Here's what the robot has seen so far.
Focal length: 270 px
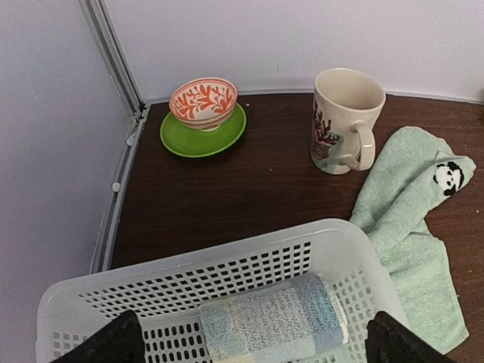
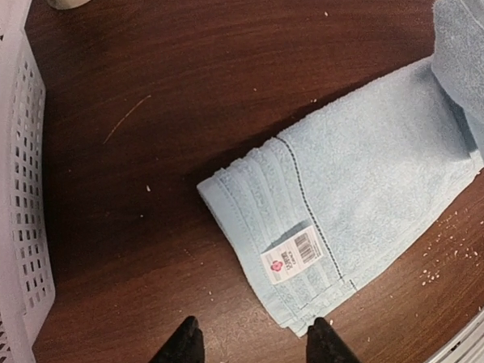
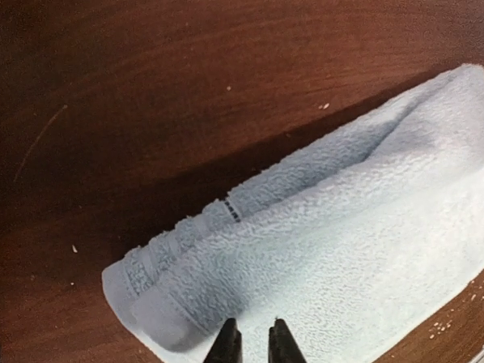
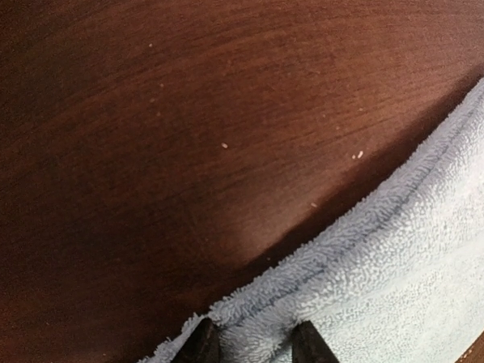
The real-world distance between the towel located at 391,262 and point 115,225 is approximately 10.7cm.
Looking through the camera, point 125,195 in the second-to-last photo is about 13.2cm away.
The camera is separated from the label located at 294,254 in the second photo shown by 20.2cm.
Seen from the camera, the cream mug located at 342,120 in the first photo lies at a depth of 30.0cm.
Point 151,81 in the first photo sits 53.0cm from the camera.
